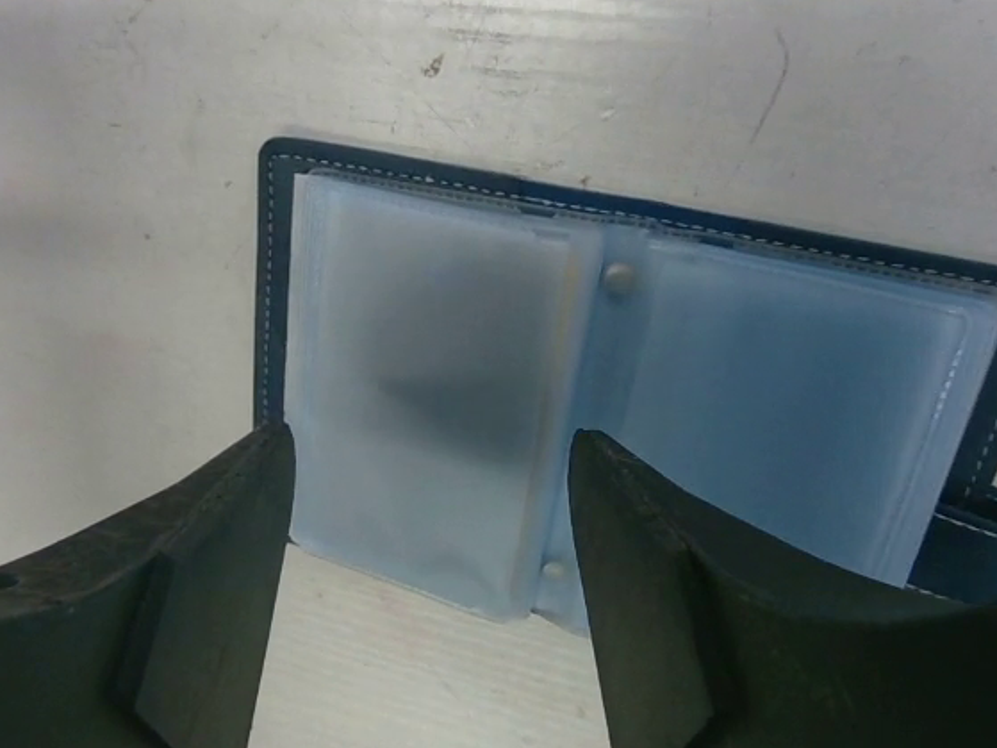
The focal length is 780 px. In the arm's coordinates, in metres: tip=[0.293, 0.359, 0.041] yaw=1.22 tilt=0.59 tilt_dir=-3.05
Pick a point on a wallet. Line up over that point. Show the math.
Wallet: at (498, 311)
Spot straight below the gripper: (455, 400)
Error right in the image ≈ 0.009 m
Error up in the image ≈ 0.021 m
Image right, in the arm's axes = (cos(yaw), sin(yaw)) = (cos(1.22), sin(1.22)) = (0.344, 0.939)
Image up, in the arm's axes = (-sin(yaw), cos(yaw)) = (-0.939, 0.344)
Move = error right × image right + error up × image up = 0.009 × (0.344, 0.939) + 0.021 × (-0.939, 0.344) = (-0.017, 0.016) m
New position = tip + move = (0.293, 0.359) + (-0.017, 0.016) = (0.276, 0.375) m
Length of the move = √((-0.017)² + 0.016²) = 0.023 m
Lined up already (within 0.02 m)? 0.023 ≥ 0.02, so no
